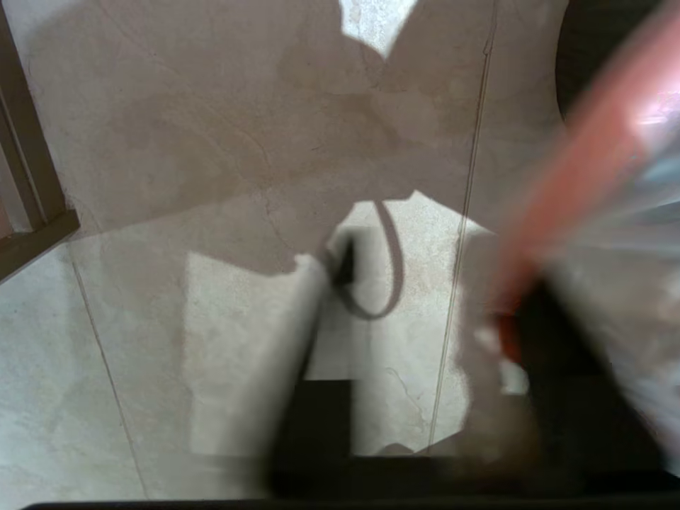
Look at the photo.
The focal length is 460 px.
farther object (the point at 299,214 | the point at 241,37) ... the point at 299,214
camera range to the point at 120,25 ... 0.34 metres
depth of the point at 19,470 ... 0.55 metres
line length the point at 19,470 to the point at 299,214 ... 0.45 metres
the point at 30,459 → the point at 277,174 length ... 0.44 metres
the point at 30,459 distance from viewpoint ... 0.54 metres
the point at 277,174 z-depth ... 0.37 metres
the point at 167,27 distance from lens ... 0.33 metres
